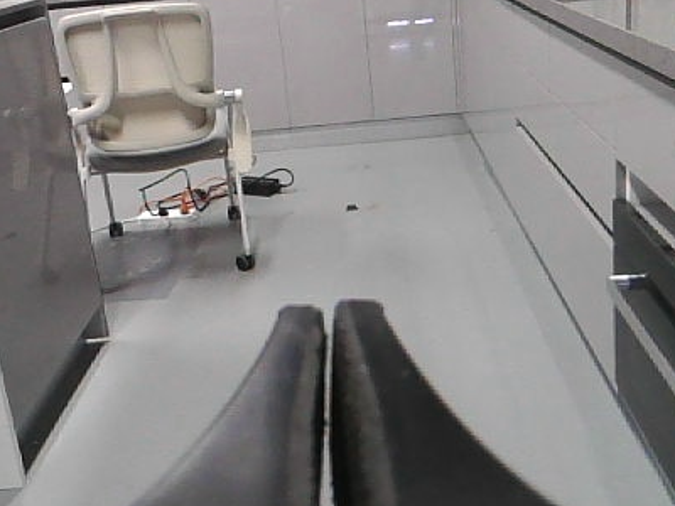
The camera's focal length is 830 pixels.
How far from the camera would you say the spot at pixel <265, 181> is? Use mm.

The camera is 3349 millimeters from the spot at pixel <265, 181>.

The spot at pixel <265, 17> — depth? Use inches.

The camera is 143.2 inches from the spot at pixel <265, 17>.

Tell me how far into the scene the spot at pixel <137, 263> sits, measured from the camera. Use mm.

That's 2778 millimeters.

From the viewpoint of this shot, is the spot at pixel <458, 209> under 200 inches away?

yes

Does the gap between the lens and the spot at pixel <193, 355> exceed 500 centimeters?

no

